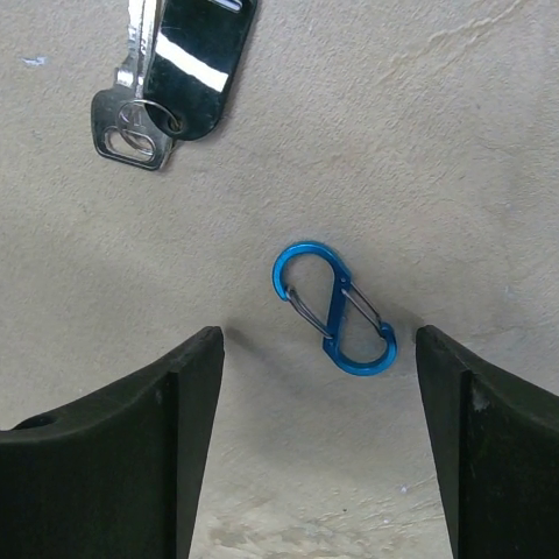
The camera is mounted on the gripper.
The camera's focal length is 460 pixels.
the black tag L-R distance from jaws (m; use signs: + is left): +0.03
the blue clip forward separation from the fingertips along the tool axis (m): 0.01
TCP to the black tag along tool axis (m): 0.04
